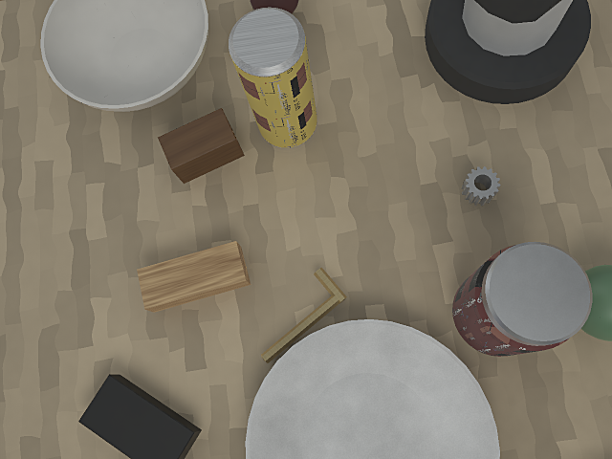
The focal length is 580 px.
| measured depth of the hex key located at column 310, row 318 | 0.469 metres. |
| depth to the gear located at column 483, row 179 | 0.483 metres. |
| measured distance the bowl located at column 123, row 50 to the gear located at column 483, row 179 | 0.351 metres. |
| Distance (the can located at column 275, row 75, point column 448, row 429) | 0.290 metres. |
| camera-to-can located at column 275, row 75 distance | 0.390 metres. |
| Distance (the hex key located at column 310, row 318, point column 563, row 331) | 0.194 metres. |
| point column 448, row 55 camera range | 0.488 metres. |
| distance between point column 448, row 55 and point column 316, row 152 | 0.137 metres. |
